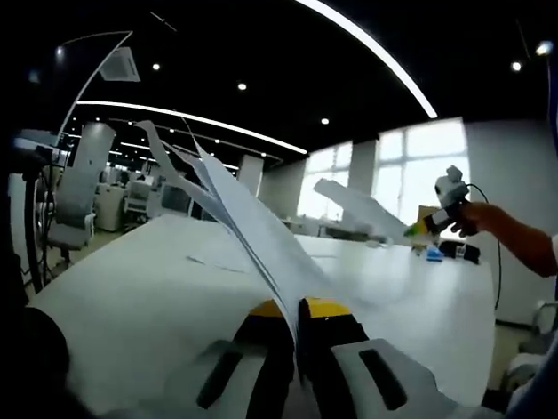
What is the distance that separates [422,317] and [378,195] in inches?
120.62

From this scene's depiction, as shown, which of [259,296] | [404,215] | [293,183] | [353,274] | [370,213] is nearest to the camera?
[259,296]

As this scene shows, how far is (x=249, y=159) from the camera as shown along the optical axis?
6029 mm

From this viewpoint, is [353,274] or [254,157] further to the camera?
[254,157]

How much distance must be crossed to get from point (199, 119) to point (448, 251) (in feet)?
15.587

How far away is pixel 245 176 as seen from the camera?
6.033 m

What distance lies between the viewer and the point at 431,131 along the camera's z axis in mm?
1998

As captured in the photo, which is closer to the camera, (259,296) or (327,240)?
(259,296)

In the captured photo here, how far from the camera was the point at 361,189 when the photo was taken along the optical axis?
10.410 feet

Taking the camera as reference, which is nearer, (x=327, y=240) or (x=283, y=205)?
(x=327, y=240)

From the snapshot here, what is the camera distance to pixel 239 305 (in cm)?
20.8

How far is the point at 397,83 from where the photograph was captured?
190.9cm

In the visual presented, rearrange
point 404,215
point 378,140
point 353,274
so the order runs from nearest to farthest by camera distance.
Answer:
point 353,274, point 404,215, point 378,140

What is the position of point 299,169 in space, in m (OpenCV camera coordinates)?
(0.609, -1.180, 5.415)

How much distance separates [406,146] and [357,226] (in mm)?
1599

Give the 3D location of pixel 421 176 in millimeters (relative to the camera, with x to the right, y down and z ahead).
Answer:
(2090, -494, 2144)

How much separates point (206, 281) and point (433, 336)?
1.071 ft

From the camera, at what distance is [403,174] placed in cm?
243.7

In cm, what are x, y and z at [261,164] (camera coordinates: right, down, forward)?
(-60.1, -153.5, 623.0)

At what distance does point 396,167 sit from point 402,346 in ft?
10.339

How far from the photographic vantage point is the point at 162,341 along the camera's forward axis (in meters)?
0.102

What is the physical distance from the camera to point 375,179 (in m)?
2.934
